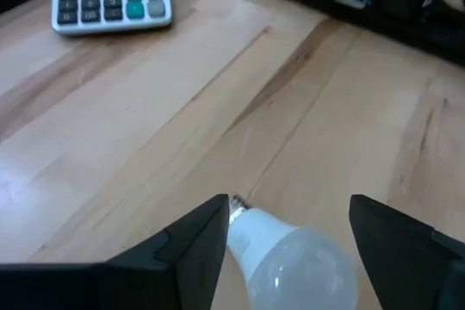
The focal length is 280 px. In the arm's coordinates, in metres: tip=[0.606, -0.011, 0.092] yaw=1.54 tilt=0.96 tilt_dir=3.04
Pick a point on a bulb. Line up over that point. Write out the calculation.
Bulb: at (295, 265)
Where the gripper would land: (277, 238)
Error right in the image: about 0.008 m
Error up in the image: about -0.013 m
Image right, in the arm's axes = (cos(yaw), sin(yaw)) = (cos(1.54), sin(1.54)) = (0.031, 1.000)
Image up, in the arm's axes = (-sin(yaw), cos(yaw)) = (-1.000, 0.031)
Move = error right * image right + error up * image up = 0.008 * (0.031, 1.000) + (-0.013) * (-1.000, 0.031) = (0.013, 0.008) m
Goal = tip + move = (0.606, -0.011) + (0.013, 0.008) = (0.619, -0.003) m
Length of the move = sqrt(0.013^2 + 0.008^2) = 0.015 m
Already lined up (within 0.02 m)? 0.015 < 0.02, so yes
